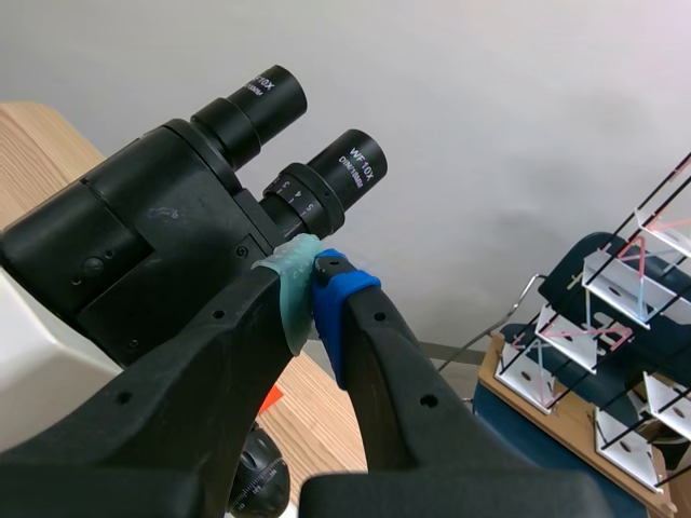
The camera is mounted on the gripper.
Q1. What's the distance to the microscope at (131, 248) from the camera position?
A1. About 0.141 metres.

Q2. How far is the microscope at (131, 248) to pixel (634, 68)?
A2. About 1.153 metres.

Q3. What depth does the camera see pixel (463, 189) at?
A3. About 1.161 metres.

Q4. How far is pixel (431, 29) located from pixel (374, 285)?
A4. About 0.951 metres.

Q5. pixel (512, 267) vs pixel (283, 487), which is further away
A5. Pixel (512, 267).

